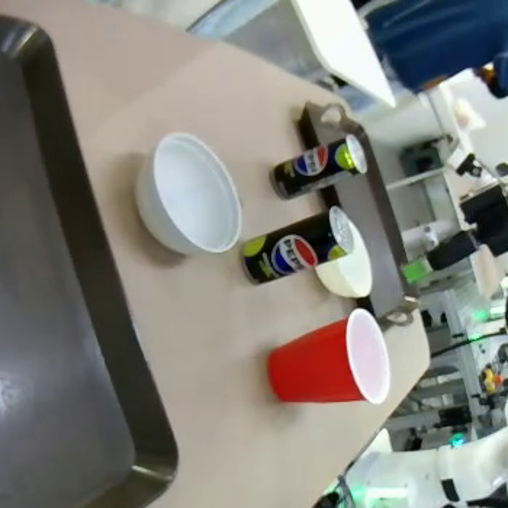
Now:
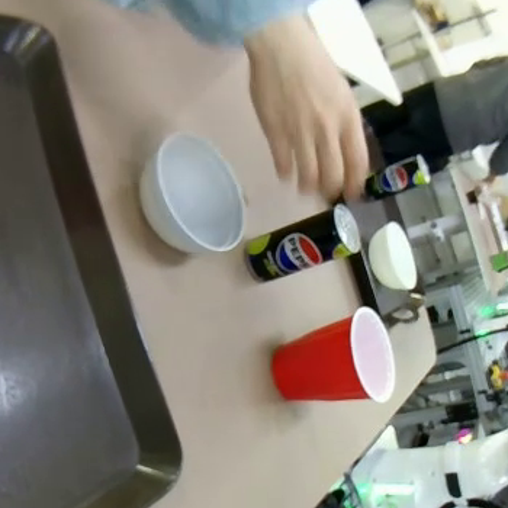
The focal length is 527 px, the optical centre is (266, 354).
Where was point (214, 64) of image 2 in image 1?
[207, 62]
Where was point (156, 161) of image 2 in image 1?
[152, 162]
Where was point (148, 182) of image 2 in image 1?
[144, 183]
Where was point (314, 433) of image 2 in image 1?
[309, 435]
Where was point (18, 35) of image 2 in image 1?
[15, 36]
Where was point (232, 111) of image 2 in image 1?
[228, 113]
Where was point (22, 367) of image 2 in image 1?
[19, 368]
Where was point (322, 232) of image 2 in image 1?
[318, 234]
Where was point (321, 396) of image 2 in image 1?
[316, 398]
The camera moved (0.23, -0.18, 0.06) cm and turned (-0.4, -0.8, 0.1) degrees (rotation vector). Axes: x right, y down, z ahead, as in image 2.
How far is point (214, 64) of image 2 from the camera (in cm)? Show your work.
Same point in image 1: (207, 62)
Lens distortion: too large to triangulate
Depth ≈ 59.4 cm
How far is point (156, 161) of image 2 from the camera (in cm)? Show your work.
Same point in image 1: (152, 162)
Lens distortion: too large to triangulate
Depth ≈ 39.4 cm
